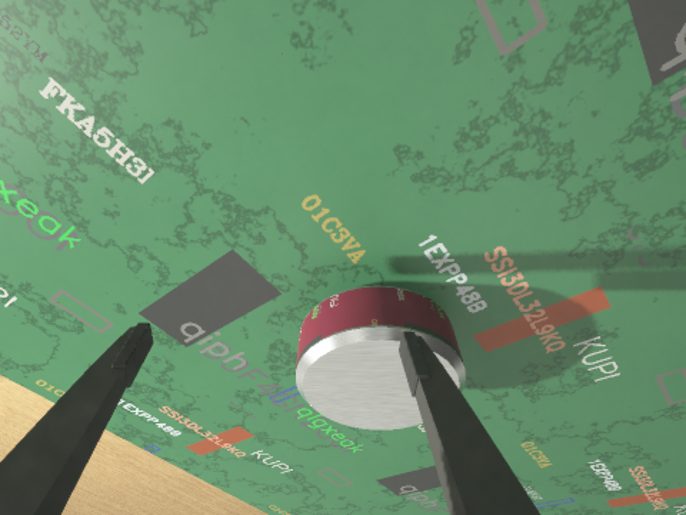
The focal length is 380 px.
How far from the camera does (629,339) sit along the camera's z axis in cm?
22.6

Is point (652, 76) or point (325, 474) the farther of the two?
point (325, 474)

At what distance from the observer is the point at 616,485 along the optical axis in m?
0.335

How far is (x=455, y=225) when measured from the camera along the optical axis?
0.584 feet

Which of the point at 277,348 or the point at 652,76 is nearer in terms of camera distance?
the point at 652,76

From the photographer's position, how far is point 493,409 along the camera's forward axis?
0.270 metres

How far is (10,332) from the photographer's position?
22.5 centimetres

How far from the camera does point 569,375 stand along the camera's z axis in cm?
24.6

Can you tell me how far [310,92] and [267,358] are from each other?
16.2 cm

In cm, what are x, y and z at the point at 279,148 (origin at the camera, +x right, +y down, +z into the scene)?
(-2.7, -4.5, 15.3)

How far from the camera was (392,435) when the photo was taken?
0.294 meters

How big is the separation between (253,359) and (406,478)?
7.52 inches

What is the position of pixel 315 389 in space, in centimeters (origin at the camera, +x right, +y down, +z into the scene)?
(-1.6, 6.7, 19.8)

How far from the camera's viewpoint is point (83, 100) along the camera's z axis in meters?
0.139

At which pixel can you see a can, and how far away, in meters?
(366,355), 0.180 meters

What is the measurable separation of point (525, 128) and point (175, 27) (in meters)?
0.132

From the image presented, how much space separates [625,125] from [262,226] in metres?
0.147
